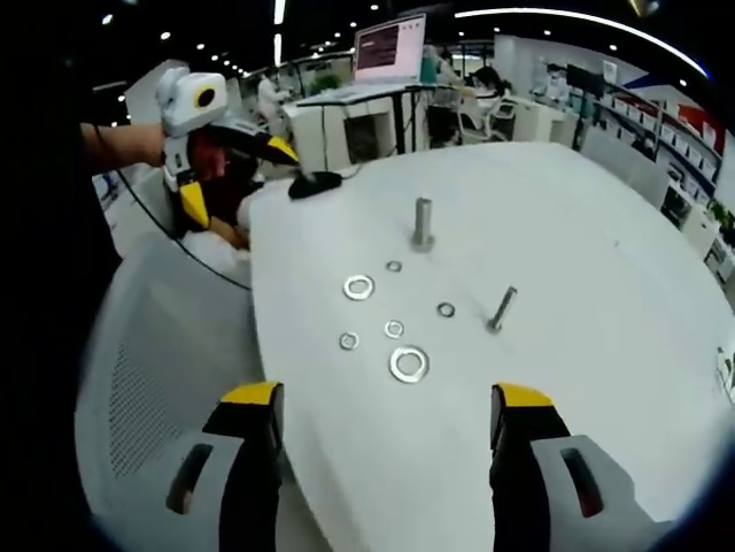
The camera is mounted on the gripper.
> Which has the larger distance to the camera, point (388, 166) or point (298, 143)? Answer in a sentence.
Point (298, 143) sits farther back.
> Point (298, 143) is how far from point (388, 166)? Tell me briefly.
Around 1588 mm.
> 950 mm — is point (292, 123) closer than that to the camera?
no
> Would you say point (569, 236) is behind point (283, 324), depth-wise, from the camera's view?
yes
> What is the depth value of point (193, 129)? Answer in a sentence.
The depth is 177 mm.
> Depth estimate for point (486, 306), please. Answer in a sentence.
The depth is 242 mm.
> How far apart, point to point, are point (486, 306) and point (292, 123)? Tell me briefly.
About 1951 mm apart.
